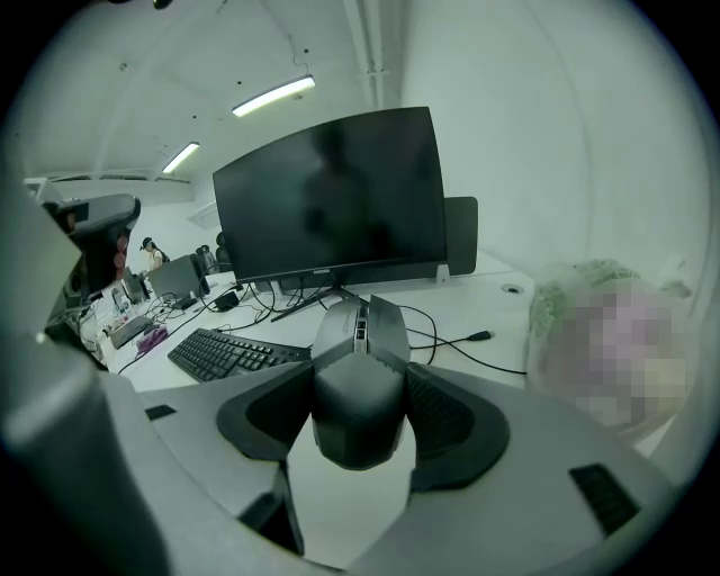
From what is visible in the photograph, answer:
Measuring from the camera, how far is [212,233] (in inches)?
157.11

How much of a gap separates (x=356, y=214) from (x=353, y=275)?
22.7cm

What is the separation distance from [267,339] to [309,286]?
26.3 cm

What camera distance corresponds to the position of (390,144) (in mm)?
302

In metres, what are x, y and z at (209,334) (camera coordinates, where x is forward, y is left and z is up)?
(0.369, 0.410, -0.141)

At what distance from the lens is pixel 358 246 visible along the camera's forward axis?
396mm

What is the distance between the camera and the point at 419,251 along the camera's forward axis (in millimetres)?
379

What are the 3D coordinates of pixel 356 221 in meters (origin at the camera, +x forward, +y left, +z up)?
(0.374, 0.006, 0.143)

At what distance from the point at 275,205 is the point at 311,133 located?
19.5 centimetres

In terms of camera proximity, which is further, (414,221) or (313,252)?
(313,252)

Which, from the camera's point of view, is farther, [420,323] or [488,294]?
[488,294]

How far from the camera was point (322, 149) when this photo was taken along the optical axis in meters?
0.321

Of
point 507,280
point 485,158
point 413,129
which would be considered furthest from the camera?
point 485,158

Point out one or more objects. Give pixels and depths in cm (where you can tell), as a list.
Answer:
- monitor (332,198): 36.1 cm
- mouse (358,378)

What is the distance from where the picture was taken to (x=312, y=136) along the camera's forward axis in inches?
12.26

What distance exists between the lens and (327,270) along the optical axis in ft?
1.407

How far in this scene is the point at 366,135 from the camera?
300mm

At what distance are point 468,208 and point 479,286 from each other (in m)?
0.229
